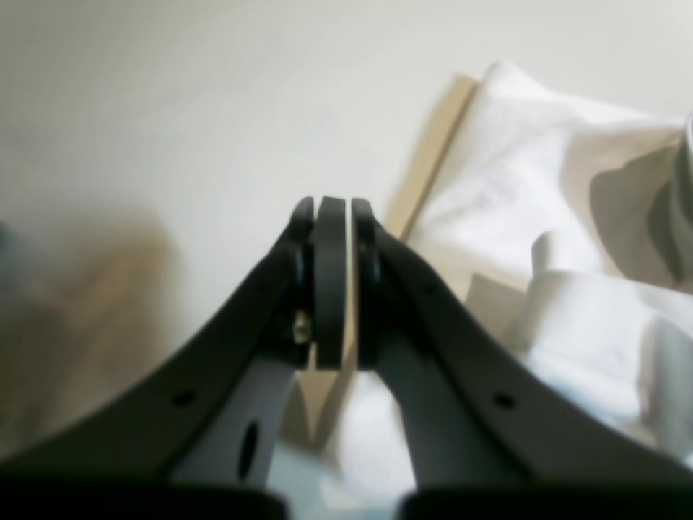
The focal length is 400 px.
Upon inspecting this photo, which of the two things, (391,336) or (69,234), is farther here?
(69,234)

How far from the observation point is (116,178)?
0.225 m

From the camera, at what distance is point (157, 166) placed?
0.228m

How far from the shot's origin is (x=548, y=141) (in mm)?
234

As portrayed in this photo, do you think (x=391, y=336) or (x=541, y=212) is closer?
(x=391, y=336)

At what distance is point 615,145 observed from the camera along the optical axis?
23.2 cm

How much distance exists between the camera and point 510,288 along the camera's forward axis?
209 millimetres

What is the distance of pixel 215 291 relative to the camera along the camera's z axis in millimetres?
210

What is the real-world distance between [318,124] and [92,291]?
6.15 inches

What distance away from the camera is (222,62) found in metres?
0.248

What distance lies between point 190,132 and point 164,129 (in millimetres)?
15

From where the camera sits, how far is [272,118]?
0.238 meters

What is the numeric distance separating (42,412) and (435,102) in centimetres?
27.2

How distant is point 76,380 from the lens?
0.196m

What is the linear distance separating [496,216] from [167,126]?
19.8 centimetres

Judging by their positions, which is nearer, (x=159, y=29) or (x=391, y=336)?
(x=391, y=336)

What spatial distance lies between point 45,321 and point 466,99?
0.269m

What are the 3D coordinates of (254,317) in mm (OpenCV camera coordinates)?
(-18, 11, 75)

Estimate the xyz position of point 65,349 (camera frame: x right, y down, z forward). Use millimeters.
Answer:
(-144, 46, 200)

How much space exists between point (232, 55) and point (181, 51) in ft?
0.107

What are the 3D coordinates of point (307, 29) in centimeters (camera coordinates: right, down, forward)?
(-2.6, -14.9, 25.6)
